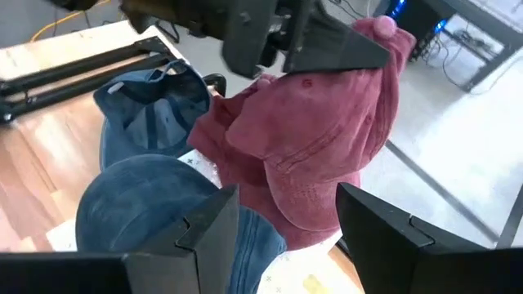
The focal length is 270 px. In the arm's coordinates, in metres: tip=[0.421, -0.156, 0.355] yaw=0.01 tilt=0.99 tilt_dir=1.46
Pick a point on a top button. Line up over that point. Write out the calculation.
Top button: at (380, 26)
Going straight down, the gripper lands at: (254, 258)
Error right in the picture: about 0.070 m
Error up in the picture: about 0.130 m
Picture right, in the arm's axes = (cos(yaw), sin(yaw)) = (cos(0.01), sin(0.01)) = (1.000, 0.010)
Picture up, in the arm's axes = (-sin(yaw), cos(yaw)) = (-0.010, 1.000)
Move = error right * picture right + error up * picture up = 0.070 * (1.000, 0.010) + 0.130 * (-0.010, 1.000) = (0.069, 0.131) m
New position = tip + move = (0.421, -0.156) + (0.069, 0.131) = (0.490, -0.025) m
Length of the move = sqrt(0.069^2 + 0.131^2) = 0.148 m
Already lined up (within 0.02 m)? 0.148 >= 0.02, so no
